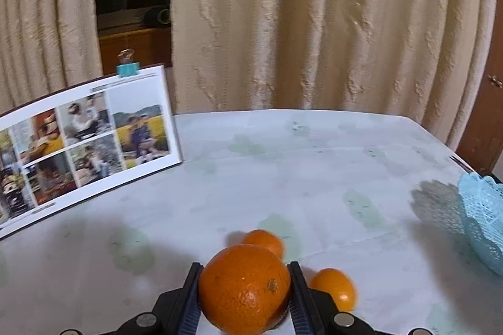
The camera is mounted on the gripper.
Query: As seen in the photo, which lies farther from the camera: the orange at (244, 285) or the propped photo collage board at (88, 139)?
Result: The propped photo collage board.
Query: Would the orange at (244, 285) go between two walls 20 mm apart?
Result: no
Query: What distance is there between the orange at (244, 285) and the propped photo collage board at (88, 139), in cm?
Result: My estimate is 28.9 cm.
